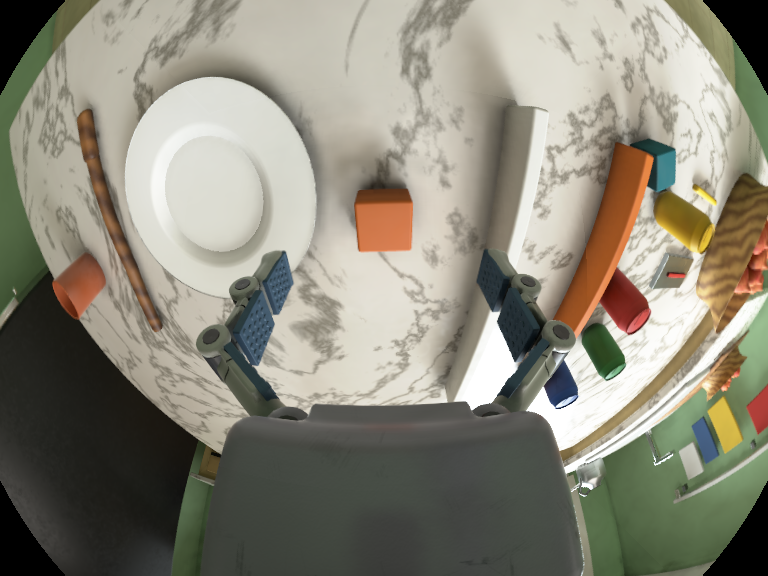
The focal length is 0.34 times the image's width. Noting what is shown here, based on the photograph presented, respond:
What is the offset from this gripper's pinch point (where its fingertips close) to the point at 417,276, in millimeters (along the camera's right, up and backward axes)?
(39, 1, -164)

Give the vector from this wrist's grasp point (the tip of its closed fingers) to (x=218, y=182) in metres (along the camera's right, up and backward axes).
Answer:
(-0.174, 0.098, -0.078)

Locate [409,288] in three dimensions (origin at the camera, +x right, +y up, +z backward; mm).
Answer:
(31, -1, -315)

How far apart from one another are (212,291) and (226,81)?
0.248m

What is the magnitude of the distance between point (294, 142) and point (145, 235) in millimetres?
241

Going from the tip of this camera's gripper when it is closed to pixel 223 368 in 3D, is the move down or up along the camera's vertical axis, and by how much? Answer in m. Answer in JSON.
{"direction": "down", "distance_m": 0.042}

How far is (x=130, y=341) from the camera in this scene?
40.5 cm

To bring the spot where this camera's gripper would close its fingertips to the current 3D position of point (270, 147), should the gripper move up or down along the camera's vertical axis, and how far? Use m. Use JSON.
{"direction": "up", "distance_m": 0.111}

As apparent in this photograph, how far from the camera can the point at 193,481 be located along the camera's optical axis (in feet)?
6.174

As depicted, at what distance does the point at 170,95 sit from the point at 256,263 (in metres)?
0.213

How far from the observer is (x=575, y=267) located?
0.972 feet

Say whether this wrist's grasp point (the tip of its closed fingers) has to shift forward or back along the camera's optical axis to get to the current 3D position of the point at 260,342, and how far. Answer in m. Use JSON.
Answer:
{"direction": "back", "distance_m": 0.038}

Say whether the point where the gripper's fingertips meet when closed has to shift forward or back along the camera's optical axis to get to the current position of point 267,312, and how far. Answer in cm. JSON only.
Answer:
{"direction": "back", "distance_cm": 2.9}

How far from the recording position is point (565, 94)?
163mm

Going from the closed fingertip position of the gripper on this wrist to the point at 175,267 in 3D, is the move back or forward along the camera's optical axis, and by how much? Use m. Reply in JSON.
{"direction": "forward", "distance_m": 0.122}

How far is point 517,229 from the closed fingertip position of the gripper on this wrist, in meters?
0.142

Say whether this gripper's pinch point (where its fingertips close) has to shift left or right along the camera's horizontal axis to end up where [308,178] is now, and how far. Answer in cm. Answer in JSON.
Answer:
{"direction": "left", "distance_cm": 6.8}

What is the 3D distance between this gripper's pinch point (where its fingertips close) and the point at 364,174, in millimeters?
132

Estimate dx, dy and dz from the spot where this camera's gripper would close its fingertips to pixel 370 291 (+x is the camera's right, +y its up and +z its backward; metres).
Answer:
(-0.017, -0.017, -0.177)

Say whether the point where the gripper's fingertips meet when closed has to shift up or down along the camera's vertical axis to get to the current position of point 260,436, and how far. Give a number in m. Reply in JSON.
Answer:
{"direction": "down", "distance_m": 0.043}
